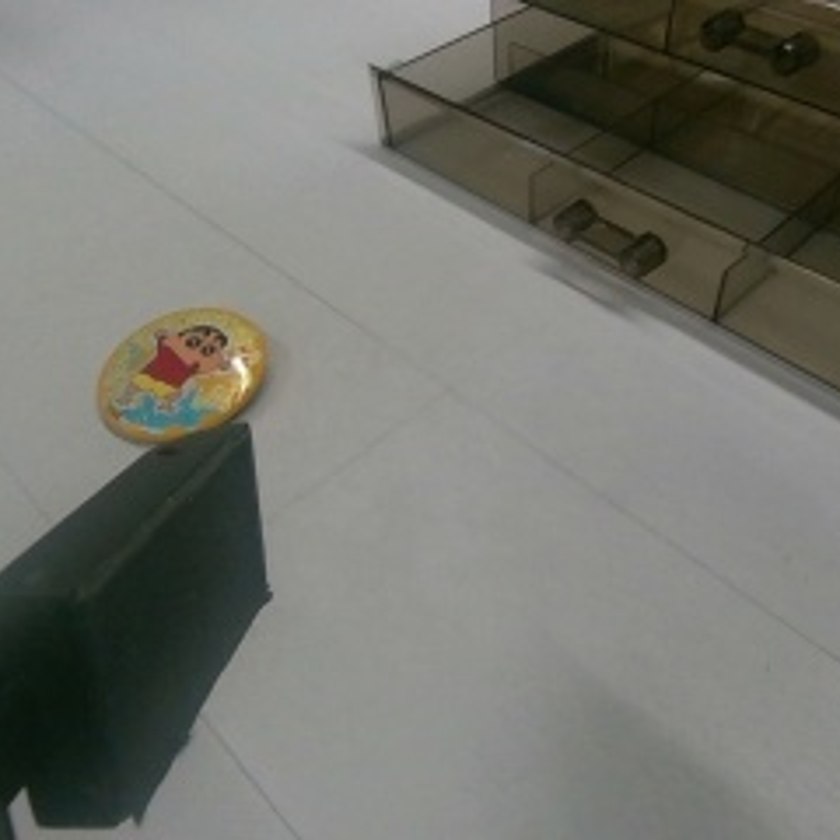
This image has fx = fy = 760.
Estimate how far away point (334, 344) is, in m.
0.213
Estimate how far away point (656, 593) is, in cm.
16.3
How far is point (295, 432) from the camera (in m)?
0.192
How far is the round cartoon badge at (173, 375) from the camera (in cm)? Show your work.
True size ≈ 4.3 cm
Endpoints: (99, 398), (267, 348)
Apparent size = √((267 - 99)² + (398 - 348)²) = 175 px
Depth = focal length × true size / apparent size = 760 × 4.3 / 175 = 18.7 cm
